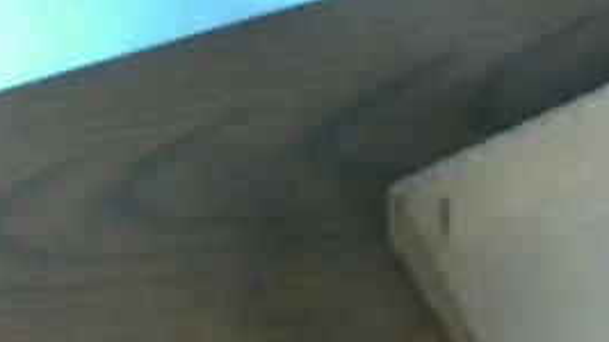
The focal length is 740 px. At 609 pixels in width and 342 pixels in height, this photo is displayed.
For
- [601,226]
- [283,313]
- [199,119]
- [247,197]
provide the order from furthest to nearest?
[199,119] → [247,197] → [283,313] → [601,226]

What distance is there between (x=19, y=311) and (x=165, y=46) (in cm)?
18.6

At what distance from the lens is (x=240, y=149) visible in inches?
16.54

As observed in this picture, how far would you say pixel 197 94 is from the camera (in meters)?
0.44

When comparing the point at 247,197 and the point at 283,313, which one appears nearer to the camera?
the point at 283,313

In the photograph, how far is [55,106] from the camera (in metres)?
0.45

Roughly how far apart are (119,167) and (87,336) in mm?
101

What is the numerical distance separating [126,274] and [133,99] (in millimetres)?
115

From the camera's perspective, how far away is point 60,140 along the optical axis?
17.15 inches

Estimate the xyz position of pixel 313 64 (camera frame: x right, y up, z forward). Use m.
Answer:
(0.004, 0.062, 0.444)

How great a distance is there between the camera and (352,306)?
14.58 inches

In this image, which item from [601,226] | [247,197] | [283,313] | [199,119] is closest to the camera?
[601,226]

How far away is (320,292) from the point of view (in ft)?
1.23

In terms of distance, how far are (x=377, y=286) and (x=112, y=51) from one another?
8.71 inches

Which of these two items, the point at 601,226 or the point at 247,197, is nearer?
the point at 601,226

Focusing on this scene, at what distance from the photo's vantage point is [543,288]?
12.21 inches

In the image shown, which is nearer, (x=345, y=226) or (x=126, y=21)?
(x=345, y=226)

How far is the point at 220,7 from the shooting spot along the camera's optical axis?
0.45m

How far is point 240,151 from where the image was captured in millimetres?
419

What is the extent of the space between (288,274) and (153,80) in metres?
0.15

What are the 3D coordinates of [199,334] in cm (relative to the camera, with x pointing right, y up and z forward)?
(-5.3, -8.2, 36.8)

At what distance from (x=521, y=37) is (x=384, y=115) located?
8.9 centimetres

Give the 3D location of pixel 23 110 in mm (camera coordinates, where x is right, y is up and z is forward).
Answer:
(-177, 39, 450)
